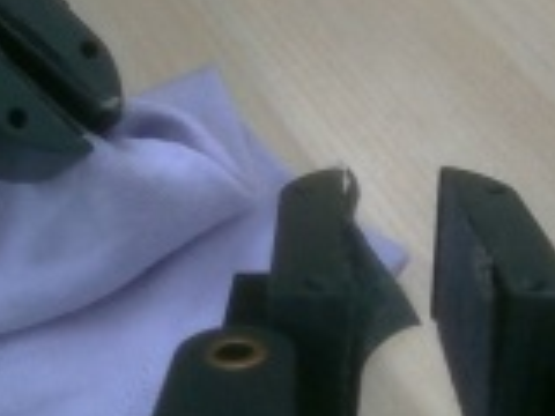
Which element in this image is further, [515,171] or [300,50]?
[300,50]

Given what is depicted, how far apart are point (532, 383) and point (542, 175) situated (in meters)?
0.098

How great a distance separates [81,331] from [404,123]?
0.082m

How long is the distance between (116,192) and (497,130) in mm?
84

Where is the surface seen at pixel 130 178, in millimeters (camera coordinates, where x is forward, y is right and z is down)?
(136, -26, -5)

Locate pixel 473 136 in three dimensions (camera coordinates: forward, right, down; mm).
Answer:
(165, 44, -16)

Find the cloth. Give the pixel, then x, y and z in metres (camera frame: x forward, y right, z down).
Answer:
[19,234], at (0.143, -0.048, 0.005)

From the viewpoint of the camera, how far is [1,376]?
0.149 m

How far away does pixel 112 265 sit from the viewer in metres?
0.140

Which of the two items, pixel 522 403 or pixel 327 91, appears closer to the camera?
pixel 522 403

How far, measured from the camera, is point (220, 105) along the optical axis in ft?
0.566

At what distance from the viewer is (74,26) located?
120 mm

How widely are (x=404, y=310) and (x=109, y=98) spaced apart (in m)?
0.069

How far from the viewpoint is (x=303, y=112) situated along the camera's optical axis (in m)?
0.175

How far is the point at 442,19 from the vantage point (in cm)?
18.1

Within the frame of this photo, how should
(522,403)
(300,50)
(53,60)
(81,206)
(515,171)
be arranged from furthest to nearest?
(300,50)
(515,171)
(81,206)
(53,60)
(522,403)

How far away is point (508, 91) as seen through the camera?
0.169m

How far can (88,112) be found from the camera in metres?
0.122
